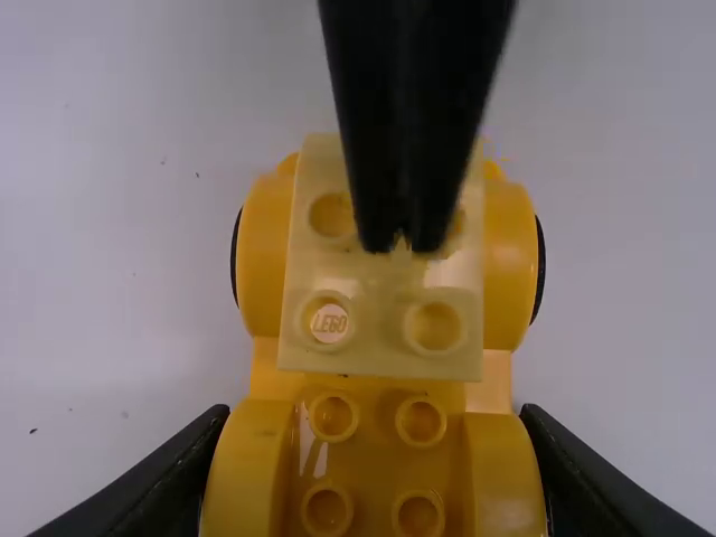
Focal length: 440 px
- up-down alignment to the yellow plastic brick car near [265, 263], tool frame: 40mm up
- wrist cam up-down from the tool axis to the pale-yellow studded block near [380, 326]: 35mm up
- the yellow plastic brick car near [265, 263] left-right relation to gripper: left
